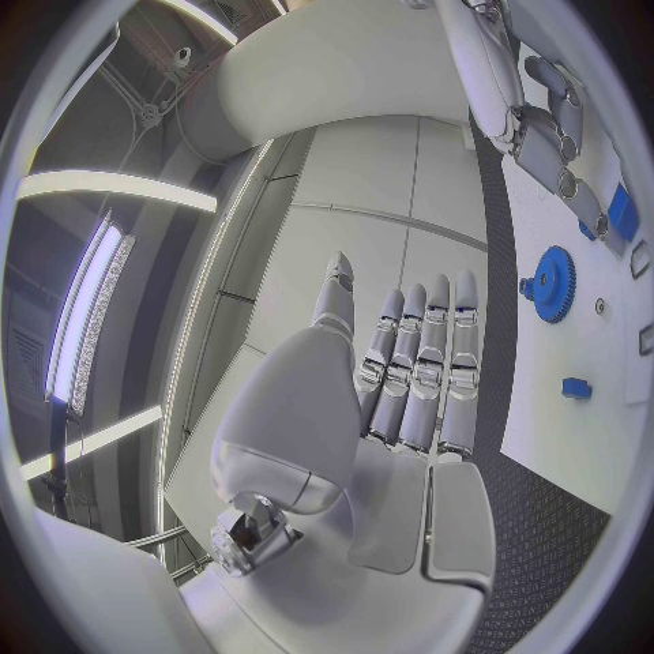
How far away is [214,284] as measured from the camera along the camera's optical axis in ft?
5.923

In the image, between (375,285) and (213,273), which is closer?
(375,285)

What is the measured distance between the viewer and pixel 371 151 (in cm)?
104.7

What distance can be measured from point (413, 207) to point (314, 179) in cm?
70.0

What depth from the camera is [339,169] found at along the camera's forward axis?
1101mm

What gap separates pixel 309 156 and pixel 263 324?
1.082 metres

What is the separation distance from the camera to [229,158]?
177.0 cm

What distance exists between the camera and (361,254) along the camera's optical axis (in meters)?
0.996

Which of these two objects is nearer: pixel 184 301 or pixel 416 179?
pixel 416 179

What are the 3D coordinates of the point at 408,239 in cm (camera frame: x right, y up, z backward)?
(43.1, 40.1, -92.5)

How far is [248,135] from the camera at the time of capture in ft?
4.258

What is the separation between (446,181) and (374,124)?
0.671m

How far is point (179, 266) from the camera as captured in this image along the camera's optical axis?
66.52 inches

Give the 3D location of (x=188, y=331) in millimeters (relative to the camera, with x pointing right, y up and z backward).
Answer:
(-1508, -16, -1659)

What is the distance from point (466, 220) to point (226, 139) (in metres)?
2.164

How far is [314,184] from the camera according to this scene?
1.148m
